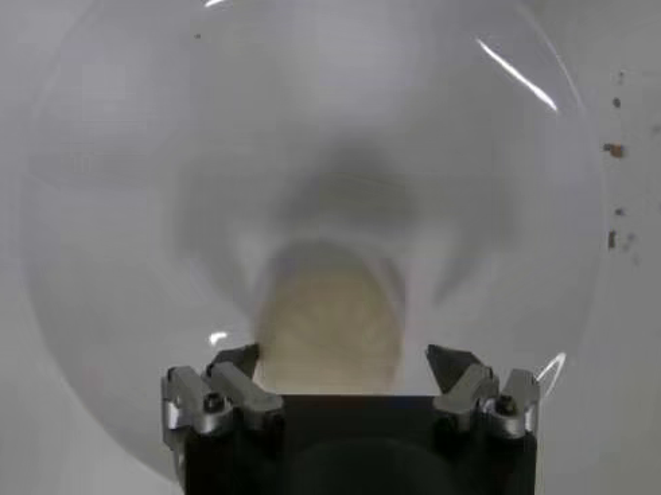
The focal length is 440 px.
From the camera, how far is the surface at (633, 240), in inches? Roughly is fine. roughly 11 inches
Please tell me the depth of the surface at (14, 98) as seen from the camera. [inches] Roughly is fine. roughly 9 inches
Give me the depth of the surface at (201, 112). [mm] roughly 246 millimetres
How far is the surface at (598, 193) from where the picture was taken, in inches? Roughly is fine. roughly 11 inches
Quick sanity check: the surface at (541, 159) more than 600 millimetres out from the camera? no
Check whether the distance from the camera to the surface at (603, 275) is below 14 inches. yes
